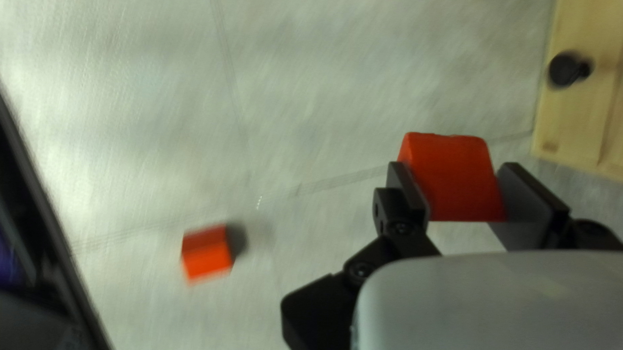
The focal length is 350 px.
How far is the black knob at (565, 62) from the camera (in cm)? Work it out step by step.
Physical span ≈ 2.9 cm
Edges: (561, 52), (574, 82)
Span in the image = √((574 − 561)² + (82 − 52)²) = 33 px
Distance = focal length × physical span ÷ span in the image = 350 × 2.9 ÷ 33 = 30.8 cm
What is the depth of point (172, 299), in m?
0.341
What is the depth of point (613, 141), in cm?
27.5
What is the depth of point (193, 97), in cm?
29.4
